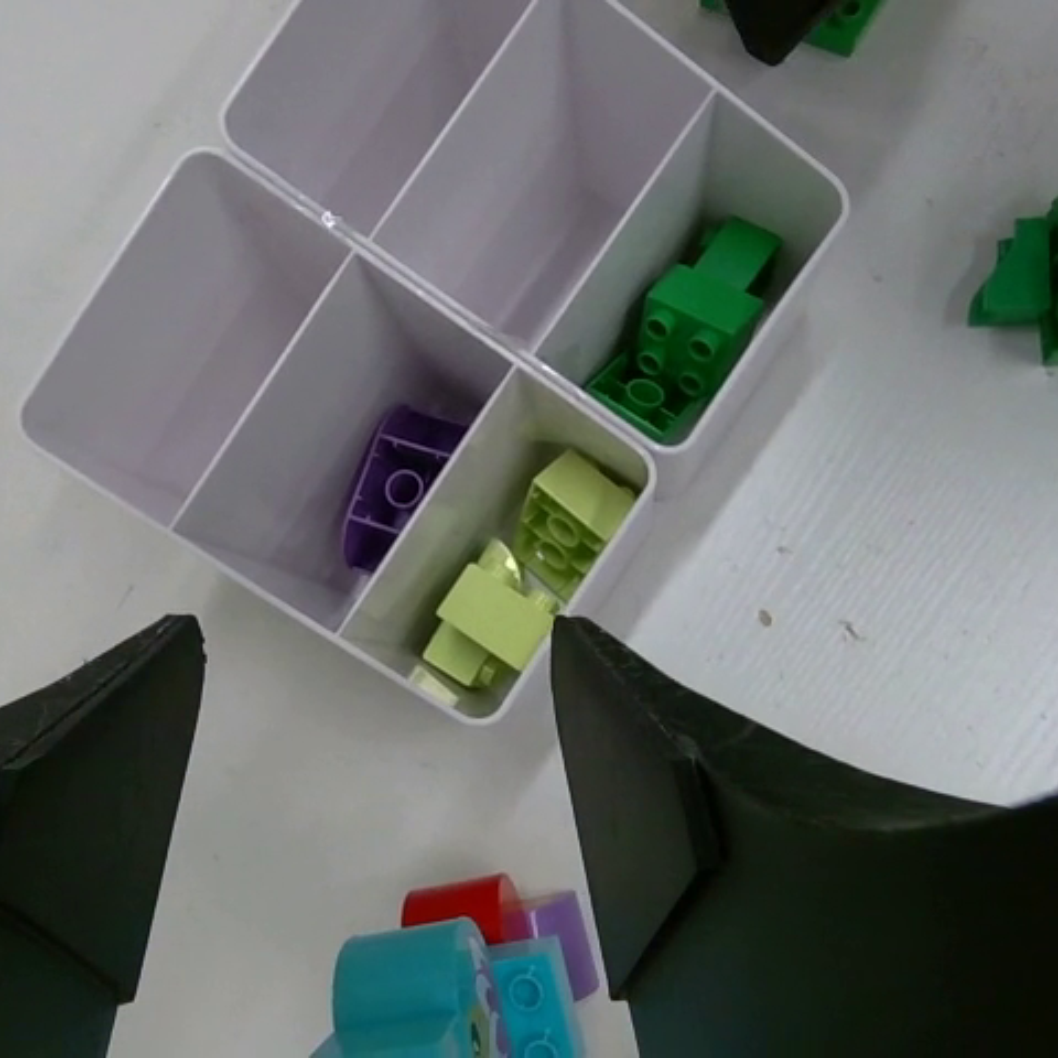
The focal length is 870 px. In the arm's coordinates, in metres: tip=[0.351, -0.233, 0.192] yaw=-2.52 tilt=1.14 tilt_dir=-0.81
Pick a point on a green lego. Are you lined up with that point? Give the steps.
Green lego: at (576, 508)
Spot straight below the gripper: (501, 682)
Error right in the picture: about 0.025 m
Error up in the picture: about 0.054 m
Picture right, in the arm's axes = (cos(yaw), sin(yaw)) = (cos(-2.52), sin(-2.52)) = (-0.813, -0.582)
Picture up, in the arm's axes = (-sin(yaw), cos(yaw)) = (0.582, -0.813)
Move = error right * picture right + error up * picture up = 0.025 * (-0.813, -0.582) + 0.054 * (0.582, -0.813) = (0.011, -0.058) m
Goal = tip + move = (0.351, -0.233) + (0.011, -0.058) = (0.362, -0.291) m
Length of the move = sqrt(0.011^2 + (-0.058)^2) = 0.059 m
Lined up (within 0.02 m)? 0.059 >= 0.02, so no
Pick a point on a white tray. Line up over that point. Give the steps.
White tray: at (468, 177)
Spot straight below the gripper: (501, 682)
Error right in the picture: about 0.004 m
Error up in the picture: about 0.145 m
Picture right, in the arm's axes = (cos(yaw), sin(yaw)) = (cos(-2.52), sin(-2.52)) = (-0.813, -0.582)
Picture up, in the arm's axes = (-sin(yaw), cos(yaw)) = (0.582, -0.813)
Move = error right * picture right + error up * picture up = 0.004 * (-0.813, -0.582) + 0.145 * (0.582, -0.813) = (0.081, -0.120) m
Goal = tip + move = (0.351, -0.233) + (0.081, -0.120) = (0.432, -0.353) m
Length of the move = sqrt(0.081^2 + (-0.120)^2) = 0.145 m
Already lined up (within 0.02 m)? 0.145 >= 0.02, so no
